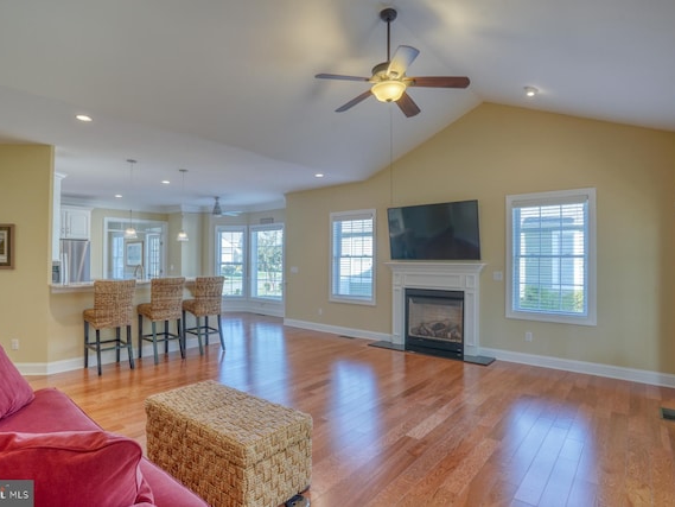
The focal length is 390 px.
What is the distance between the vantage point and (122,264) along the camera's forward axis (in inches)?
384

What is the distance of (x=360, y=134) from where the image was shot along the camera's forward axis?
17.6 ft

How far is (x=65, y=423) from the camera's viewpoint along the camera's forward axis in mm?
2024

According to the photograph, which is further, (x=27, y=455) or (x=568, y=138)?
(x=568, y=138)

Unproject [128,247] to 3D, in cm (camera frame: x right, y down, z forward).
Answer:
(-541, -16, 995)

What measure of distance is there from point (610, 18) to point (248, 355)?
5.24 m

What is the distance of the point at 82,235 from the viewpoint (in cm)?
823

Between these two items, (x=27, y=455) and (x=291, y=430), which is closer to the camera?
(x=27, y=455)

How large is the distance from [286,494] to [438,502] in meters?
0.88

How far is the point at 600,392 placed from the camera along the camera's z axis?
13.6 ft

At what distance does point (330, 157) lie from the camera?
225 inches

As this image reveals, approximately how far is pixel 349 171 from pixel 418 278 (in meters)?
2.07

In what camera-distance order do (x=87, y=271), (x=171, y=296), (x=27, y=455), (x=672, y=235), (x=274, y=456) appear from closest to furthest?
1. (x=27, y=455)
2. (x=274, y=456)
3. (x=672, y=235)
4. (x=171, y=296)
5. (x=87, y=271)

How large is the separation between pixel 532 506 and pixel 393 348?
12.6 feet

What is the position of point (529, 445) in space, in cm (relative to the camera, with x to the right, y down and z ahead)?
(145, 145, 295)

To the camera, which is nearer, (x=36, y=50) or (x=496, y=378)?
(x=36, y=50)

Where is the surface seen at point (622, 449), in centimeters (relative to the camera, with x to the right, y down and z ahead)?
(210, 145, 290)

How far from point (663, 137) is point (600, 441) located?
11.2ft

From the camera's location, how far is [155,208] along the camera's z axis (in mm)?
10059

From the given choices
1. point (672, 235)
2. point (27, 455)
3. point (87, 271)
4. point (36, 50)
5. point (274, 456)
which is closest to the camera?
point (27, 455)

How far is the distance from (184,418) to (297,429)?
66 centimetres

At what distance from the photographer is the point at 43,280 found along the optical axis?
15.0 feet

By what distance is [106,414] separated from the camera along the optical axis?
3.40 metres
